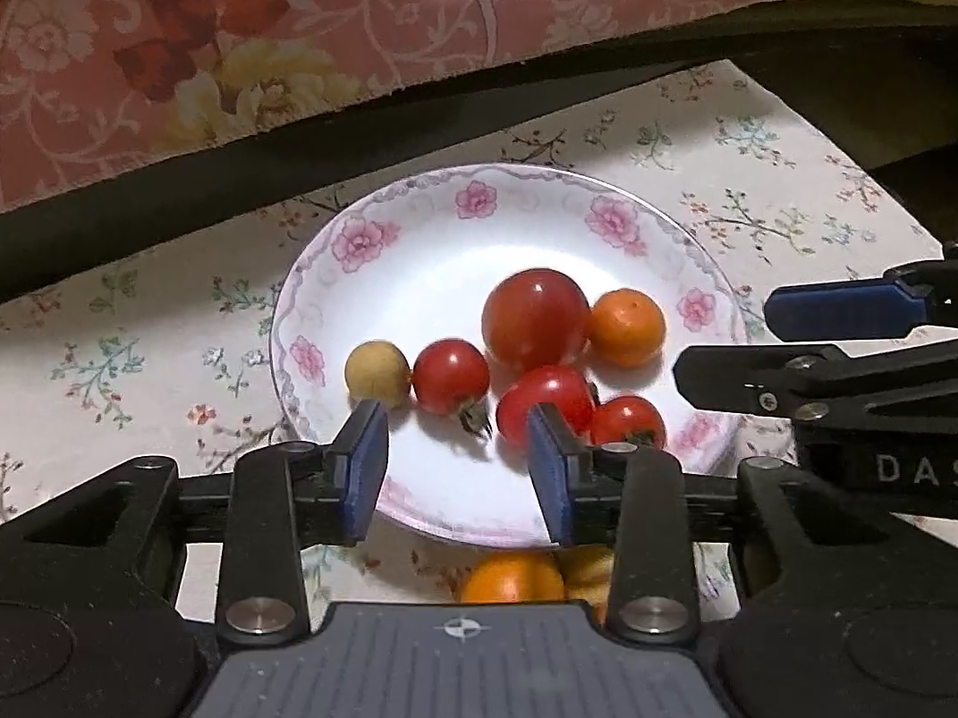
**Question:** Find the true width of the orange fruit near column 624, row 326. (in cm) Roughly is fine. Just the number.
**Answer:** 3

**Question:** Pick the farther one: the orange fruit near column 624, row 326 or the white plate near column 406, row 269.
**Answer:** white plate

